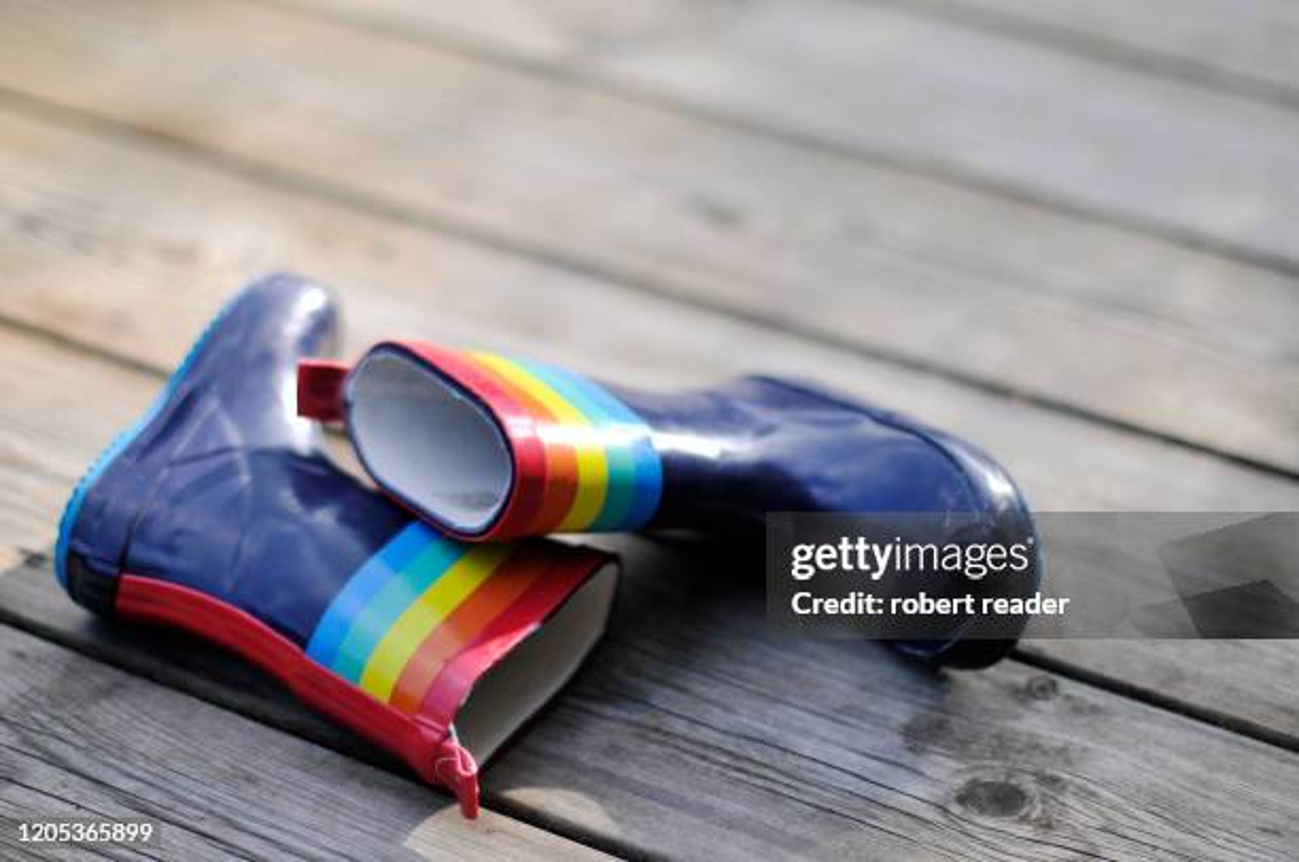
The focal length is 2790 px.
the blue rubber boot at column 656, row 457 real-world length - 23.5 cm
point-to-point distance the blue rubber boot at column 656, row 457–the red trim on boot at column 306, row 680 - 13.2 cm
the red trim on boot at column 306, row 680 range from camera - 84.9 cm
the blue rubber boot at column 656, row 457 z distance from camera - 88.8 cm
